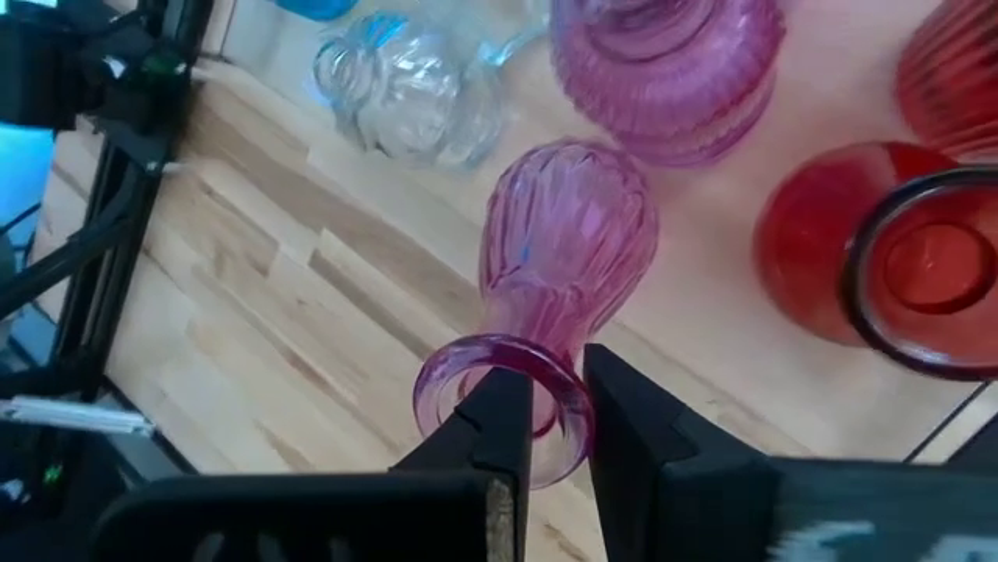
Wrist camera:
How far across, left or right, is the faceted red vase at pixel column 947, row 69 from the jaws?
12.4 cm right
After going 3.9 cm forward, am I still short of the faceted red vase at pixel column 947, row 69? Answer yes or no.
yes
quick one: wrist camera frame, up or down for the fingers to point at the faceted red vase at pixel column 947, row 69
up
